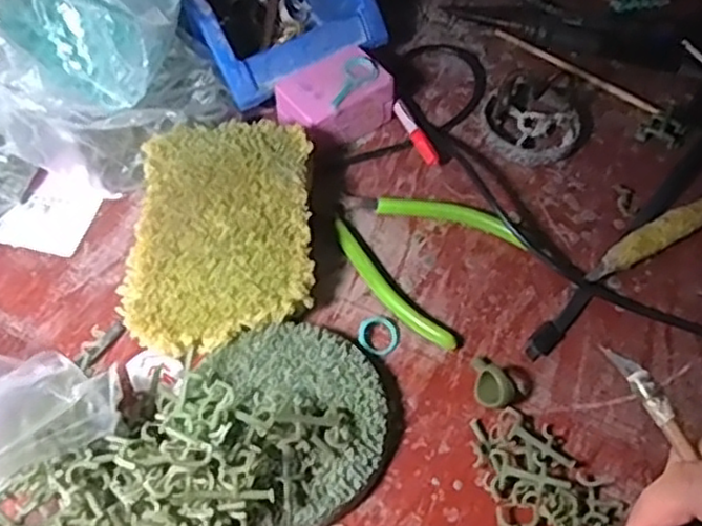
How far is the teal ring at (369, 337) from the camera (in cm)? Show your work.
Edges: (356, 337), (400, 337)
Real size ≈ 2.5 cm
Size in the image = 400 − 356 = 44 px
Focal length ≈ 730 px
Distance = focal length × real size ÷ size in the image = 730 × 2.5 ÷ 44 = 41.5 cm
